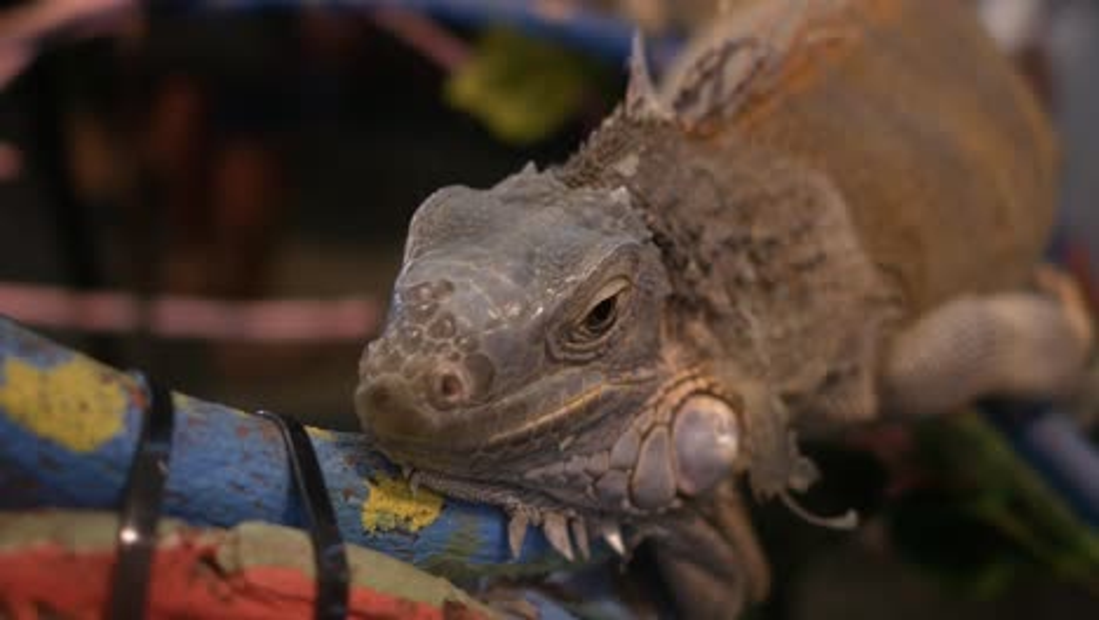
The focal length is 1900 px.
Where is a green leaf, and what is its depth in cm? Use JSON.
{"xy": [520, 85], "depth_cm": 65.8}
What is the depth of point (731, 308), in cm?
36.4
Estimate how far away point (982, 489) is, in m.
0.504
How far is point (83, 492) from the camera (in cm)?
27.0
